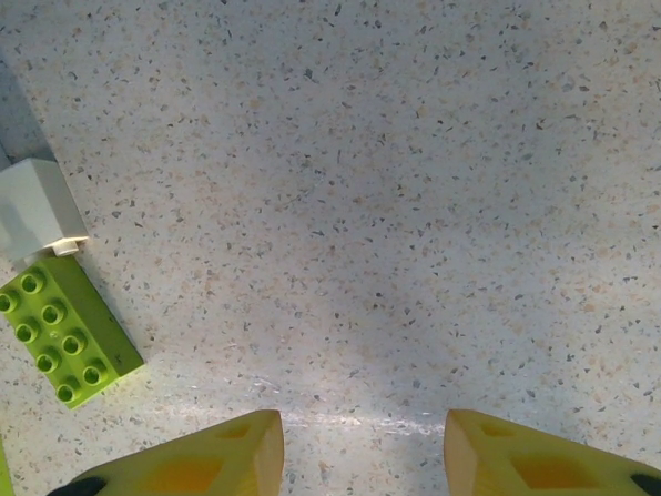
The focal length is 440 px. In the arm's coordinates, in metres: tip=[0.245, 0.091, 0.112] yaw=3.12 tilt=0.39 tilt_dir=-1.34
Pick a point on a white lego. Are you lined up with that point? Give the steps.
White lego: at (40, 219)
Where the gripper would land: (385, 329)
Error right in the picture: about -0.152 m
Error up in the picture: about 0.051 m
Picture right, in the arm's axes = (cos(yaw), sin(yaw)) = (cos(3.12), sin(3.12)) = (-1.000, 0.022)
Picture up, in the arm's axes = (-sin(yaw), cos(yaw)) = (-0.022, -1.000)
Move = error right * picture right + error up * picture up = -0.152 * (-1.000, 0.022) + 0.051 * (-0.022, -1.000) = (0.151, -0.054) m
New position = tip + move = (0.245, 0.091) + (0.151, -0.054) = (0.396, 0.037) m
Distance to move = sqrt(0.151^2 + (-0.054)^2) = 0.160 m
Lined up (within 0.02 m)? 0.160 >= 0.02, so no
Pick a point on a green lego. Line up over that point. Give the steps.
Green lego: at (52, 305)
Where the gripper would land: (385, 329)
Error right in the picture: about -0.142 m
Error up in the picture: about 0.013 m
Picture right, in the arm's axes = (cos(yaw), sin(yaw)) = (cos(3.12), sin(3.12)) = (-1.000, 0.022)
Picture up, in the arm's axes = (-sin(yaw), cos(yaw)) = (-0.022, -1.000)
Move = error right * picture right + error up * picture up = -0.142 * (-1.000, 0.022) + 0.013 * (-0.022, -1.000) = (0.142, -0.016) m
New position = tip + move = (0.245, 0.091) + (0.142, -0.016) = (0.387, 0.075) m
Distance to move = sqrt(0.142^2 + (-0.016)^2) = 0.143 m
Lined up before moving (within 0.02 m)? 0.143 >= 0.02, so no
